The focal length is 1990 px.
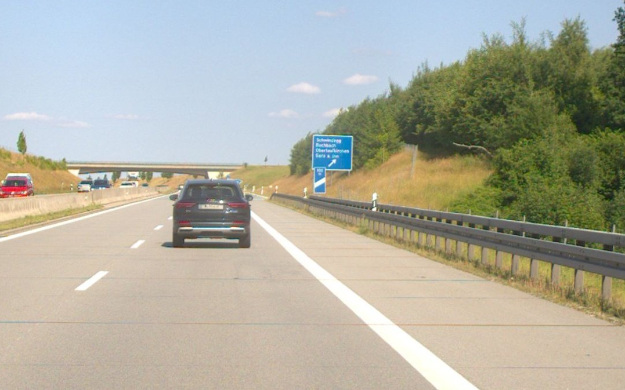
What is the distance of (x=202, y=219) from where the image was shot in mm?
43567

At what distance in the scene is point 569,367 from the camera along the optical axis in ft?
54.5

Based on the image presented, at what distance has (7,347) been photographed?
17967 millimetres

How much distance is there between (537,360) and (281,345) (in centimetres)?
252

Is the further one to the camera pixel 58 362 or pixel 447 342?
pixel 447 342

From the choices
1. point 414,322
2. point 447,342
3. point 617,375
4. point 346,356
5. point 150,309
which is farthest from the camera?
point 150,309

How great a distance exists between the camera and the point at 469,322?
2167 centimetres

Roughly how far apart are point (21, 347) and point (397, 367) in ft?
12.0

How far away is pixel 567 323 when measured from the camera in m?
21.7

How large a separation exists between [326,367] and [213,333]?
3.75 metres

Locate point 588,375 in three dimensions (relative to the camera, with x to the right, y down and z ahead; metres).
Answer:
(2.20, 1.43, 15.93)

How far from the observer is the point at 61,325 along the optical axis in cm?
2065

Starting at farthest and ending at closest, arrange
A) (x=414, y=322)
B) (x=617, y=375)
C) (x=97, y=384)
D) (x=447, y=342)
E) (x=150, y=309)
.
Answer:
(x=150, y=309) → (x=414, y=322) → (x=447, y=342) → (x=617, y=375) → (x=97, y=384)

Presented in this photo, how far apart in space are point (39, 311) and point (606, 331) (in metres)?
6.52

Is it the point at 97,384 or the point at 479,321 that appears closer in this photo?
the point at 97,384

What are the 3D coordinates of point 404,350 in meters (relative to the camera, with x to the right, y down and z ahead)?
(0.84, 1.41, 18.27)

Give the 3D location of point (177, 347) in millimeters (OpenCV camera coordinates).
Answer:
(-1223, 1382, 17995)

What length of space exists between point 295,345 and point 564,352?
2473 mm

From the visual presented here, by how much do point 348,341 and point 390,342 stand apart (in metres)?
0.40

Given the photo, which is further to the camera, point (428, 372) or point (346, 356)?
point (346, 356)

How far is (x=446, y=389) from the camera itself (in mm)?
14730

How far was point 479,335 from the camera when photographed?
19.9m

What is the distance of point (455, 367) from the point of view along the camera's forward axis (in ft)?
54.0
